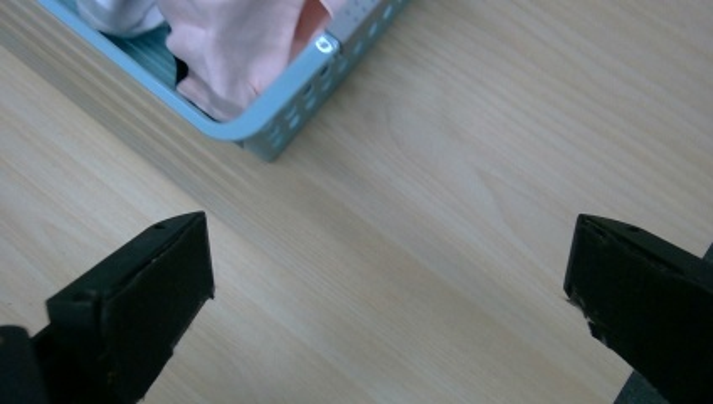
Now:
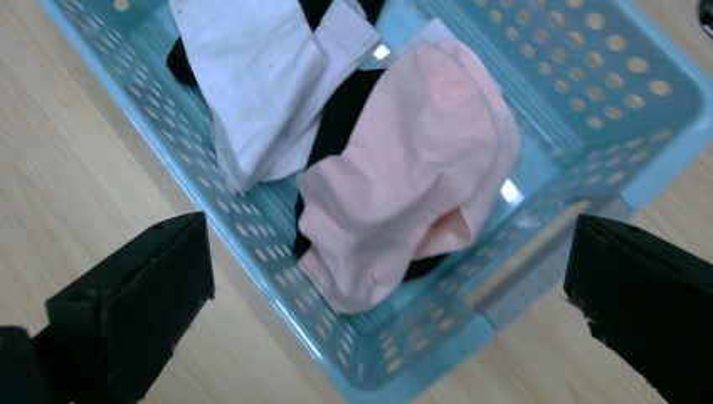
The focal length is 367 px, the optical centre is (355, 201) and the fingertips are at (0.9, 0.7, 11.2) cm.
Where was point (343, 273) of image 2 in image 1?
[215, 73]
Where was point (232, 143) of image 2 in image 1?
out of view
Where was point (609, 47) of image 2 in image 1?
out of view
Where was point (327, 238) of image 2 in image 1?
[191, 43]
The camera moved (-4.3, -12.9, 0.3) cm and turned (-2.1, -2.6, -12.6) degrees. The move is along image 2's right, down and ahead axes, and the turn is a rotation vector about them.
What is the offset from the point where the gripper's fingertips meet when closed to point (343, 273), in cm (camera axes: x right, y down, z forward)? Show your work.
Same point in image 1: (215, 73)
Lens distortion: small
Without the rotation = (215, 73) rotated by (2.1, 2.6, 12.6) degrees = (264, 34)
Parallax in y = 34 - 273 = -239 px
Pixels from centre = 34 - 201 = -167 px
Depth = (focal length × move down - pixels from centre × move ahead) / parallax = (367 × (-12.9) - (-167) × 0.3) / (-239) = (-4734.3 - (-50.1)) / (-239) = -4684.2 / (-239) = 19.6 cm
Right of the camera = (x - centre x) × depth / focal length = (343 - 355) × 19.6 / 367 = -0.6 cm
Down from the camera = (y - centre y) × depth / focal length = (273 - 201) × 19.6 / 367 = 3.8 cm
From the fingertips = (right, down, depth) - fingertips = (-0.6, 3.8, 19.6) - (0.9, 0.7, 11.2) = (-1.5, 3.1, 8.4) cm
Between the fingers? no
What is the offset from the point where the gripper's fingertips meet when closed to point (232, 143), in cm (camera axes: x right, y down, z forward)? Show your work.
Same point in image 1: out of view, so can't triangulate
Depth ≈ 21.2 cm
Right of the camera = (x - centre x) × depth / focal length = (232 - 355) × 21.2 / 367 = -7.1 cm
Down from the camera = (y - centre y) × depth / focal length = (143 - 201) × 21.2 / 367 = -3.4 cm
From the fingertips = (right, down, depth) - fingertips = (-7.1, -3.4, 21.2) - (0.9, 0.7, 11.2) = (-8.0, -4.1, 10.0) cm
Between the fingers? no
